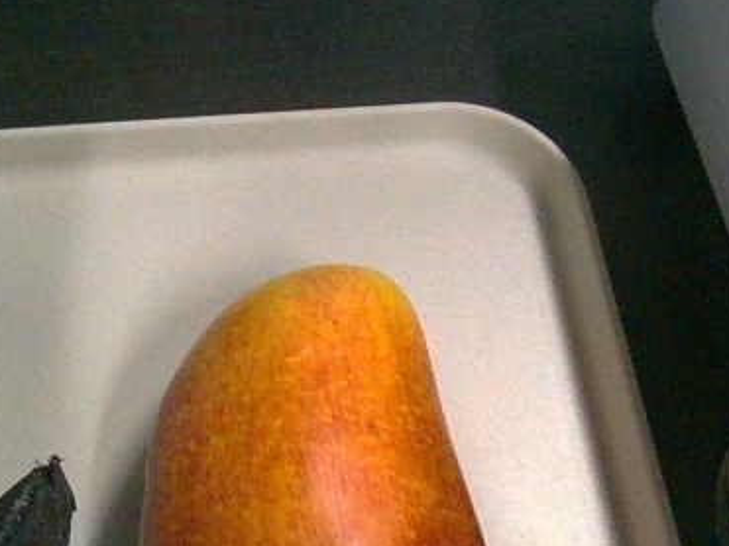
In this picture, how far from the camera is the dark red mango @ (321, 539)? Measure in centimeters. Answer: 11 cm
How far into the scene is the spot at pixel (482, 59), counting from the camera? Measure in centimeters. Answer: 25 cm
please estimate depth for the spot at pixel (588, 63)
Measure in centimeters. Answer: 25 cm
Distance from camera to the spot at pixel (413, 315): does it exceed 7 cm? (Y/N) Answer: Y
